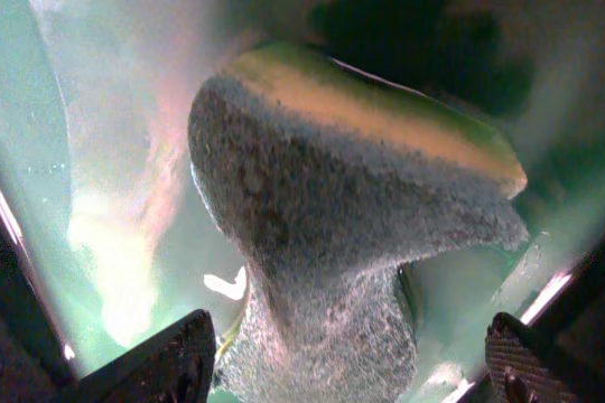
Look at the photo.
**Measure the gap from the fingertips to the sponge at (348, 213). [m] Reply in plain English.**
I estimate 0.040 m.

